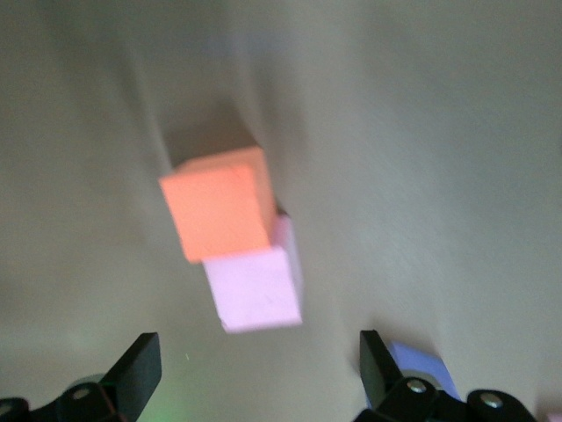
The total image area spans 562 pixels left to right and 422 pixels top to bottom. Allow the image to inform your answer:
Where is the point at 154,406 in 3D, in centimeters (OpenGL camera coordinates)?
(-14.3, -21.5, -37.3)

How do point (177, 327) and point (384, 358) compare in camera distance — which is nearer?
point (384, 358)

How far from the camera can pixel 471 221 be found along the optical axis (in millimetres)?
276

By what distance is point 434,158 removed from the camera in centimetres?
26.0

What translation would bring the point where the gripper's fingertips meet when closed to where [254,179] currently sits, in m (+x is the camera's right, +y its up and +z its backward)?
(-0.007, 0.080, -0.051)

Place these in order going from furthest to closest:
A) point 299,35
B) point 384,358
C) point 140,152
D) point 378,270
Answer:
1. point 378,270
2. point 140,152
3. point 299,35
4. point 384,358

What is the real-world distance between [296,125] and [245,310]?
0.471 feet

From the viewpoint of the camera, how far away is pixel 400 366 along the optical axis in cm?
30.3

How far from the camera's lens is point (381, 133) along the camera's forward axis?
0.256 meters

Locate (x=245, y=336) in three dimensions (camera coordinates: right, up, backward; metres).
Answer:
(-0.037, -0.121, -0.332)

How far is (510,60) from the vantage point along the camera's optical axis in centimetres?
23.3

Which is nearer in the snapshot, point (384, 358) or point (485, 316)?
point (384, 358)

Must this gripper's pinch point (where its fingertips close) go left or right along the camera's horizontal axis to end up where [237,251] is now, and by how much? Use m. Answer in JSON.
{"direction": "left", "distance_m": 0.020}

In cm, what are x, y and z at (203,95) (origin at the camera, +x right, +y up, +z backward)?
(-6.0, 8.8, -25.4)

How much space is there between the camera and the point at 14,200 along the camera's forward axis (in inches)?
11.62

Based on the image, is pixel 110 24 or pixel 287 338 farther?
pixel 287 338

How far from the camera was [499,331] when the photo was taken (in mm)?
313

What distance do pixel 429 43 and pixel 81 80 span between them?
0.841 ft

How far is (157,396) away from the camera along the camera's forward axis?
368 millimetres

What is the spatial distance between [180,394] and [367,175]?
0.304m

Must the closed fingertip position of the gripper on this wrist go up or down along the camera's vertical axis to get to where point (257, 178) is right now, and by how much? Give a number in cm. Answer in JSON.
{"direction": "up", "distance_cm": 8.2}

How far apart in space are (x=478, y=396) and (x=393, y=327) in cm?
23.2

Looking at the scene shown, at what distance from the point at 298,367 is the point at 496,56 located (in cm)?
31.5

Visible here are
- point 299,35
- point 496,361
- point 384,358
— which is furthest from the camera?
point 496,361

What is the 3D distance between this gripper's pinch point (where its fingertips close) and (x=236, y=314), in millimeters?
92

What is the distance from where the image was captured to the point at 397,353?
0.314 meters

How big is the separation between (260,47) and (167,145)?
10.3 centimetres
